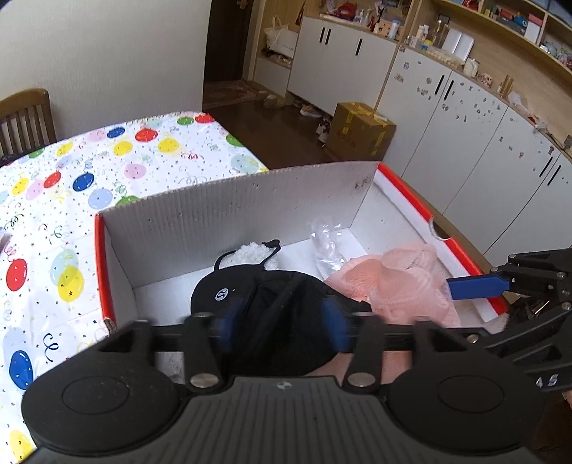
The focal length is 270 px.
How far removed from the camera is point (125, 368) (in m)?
0.056

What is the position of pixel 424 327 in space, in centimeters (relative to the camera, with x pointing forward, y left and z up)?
(8.3, -5.1, -3.2)

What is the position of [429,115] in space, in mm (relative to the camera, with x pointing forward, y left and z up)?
(1369, -913, 766)

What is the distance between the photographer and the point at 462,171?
1335mm

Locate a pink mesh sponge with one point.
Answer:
[393, 282]

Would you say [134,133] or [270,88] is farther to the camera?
[270,88]

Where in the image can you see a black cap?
(250, 289)

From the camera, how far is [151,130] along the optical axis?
1.400ft

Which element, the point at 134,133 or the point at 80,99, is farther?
the point at 80,99

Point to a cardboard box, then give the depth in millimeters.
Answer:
(361, 130), 1546 millimeters

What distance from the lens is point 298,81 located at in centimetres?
213.0

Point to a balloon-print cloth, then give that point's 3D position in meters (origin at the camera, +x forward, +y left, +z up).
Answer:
(72, 186), at (0.305, 0.318, 0.078)

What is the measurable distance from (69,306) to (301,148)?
1891 millimetres

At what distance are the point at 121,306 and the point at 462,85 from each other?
5.793 ft

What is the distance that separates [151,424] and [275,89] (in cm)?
283.7

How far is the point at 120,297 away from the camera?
0.510 ft

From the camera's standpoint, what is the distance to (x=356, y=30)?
57.57 inches

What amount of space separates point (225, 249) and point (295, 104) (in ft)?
8.302

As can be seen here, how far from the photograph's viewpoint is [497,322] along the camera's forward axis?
0.537 feet

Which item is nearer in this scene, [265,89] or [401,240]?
[401,240]

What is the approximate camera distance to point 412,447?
0.035 metres
